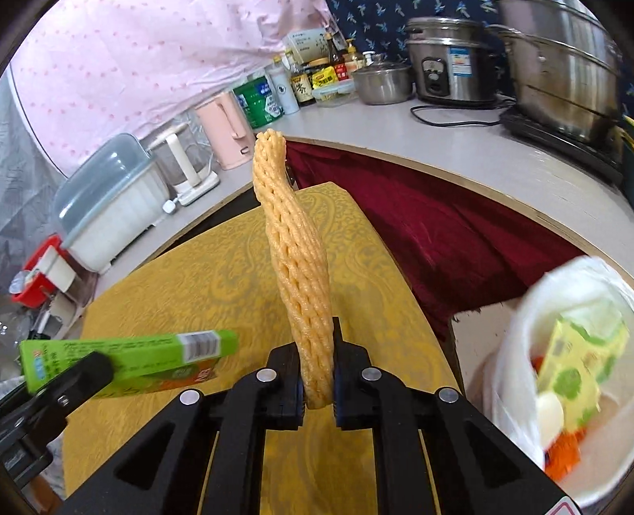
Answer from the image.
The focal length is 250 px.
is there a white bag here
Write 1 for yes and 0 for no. 1
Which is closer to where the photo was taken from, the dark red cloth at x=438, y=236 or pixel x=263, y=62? The dark red cloth at x=438, y=236 is closer.
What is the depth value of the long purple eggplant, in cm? I can't see the long purple eggplant here.
